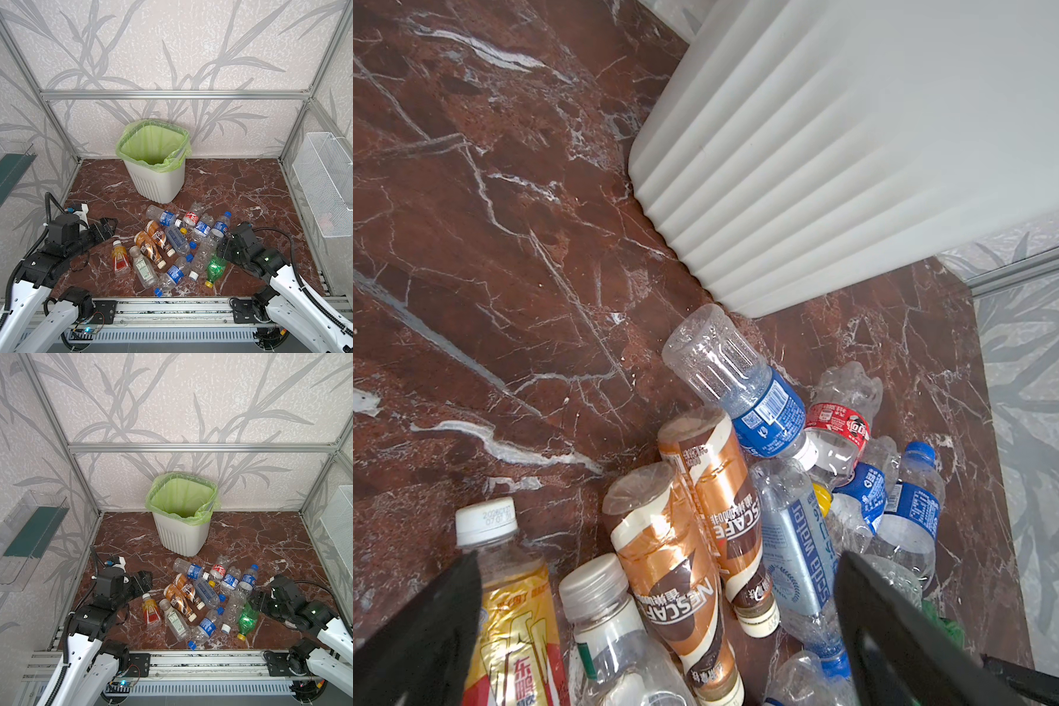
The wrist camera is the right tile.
What horizontal-and-vertical displacement aligns the gripper with the red-orange labelled bottle at pixel (515,617)? [inches] Roughly is fine.
3 left, 4 down

does the brown-gold bottle at pixel (675,569) fall within 4.4 in of gripper tips
Answer yes or no.
No

Ignoring left-right and up-down, how far ahead of the fingers along the gripper's axis is the red-orange labelled bottle at pixel (515,617)? [inches] Roughly is fine. Number only.
2

